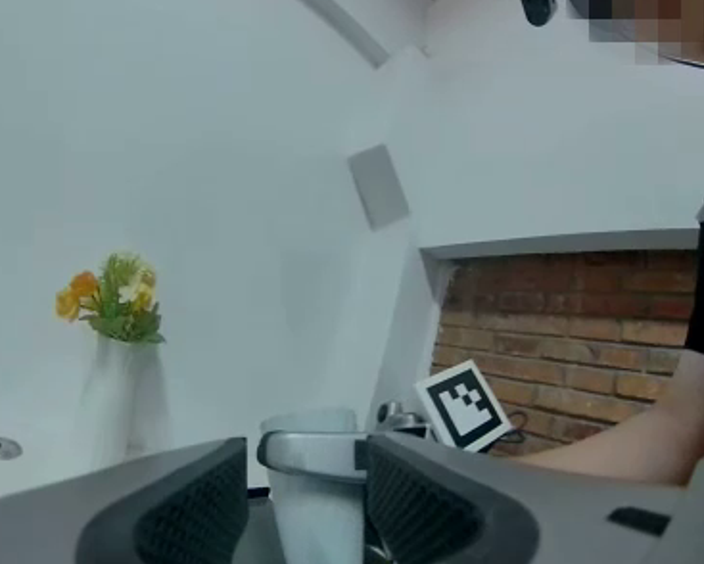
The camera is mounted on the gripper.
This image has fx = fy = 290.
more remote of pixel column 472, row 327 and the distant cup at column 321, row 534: Pixel column 472, row 327.
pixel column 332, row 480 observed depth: 154mm.
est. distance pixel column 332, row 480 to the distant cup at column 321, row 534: 52mm.
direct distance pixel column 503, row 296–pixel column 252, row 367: 664mm.
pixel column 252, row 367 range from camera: 605mm.
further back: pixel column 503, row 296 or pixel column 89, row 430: Pixel column 503, row 296.
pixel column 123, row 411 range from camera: 316mm.
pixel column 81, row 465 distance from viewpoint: 259mm.
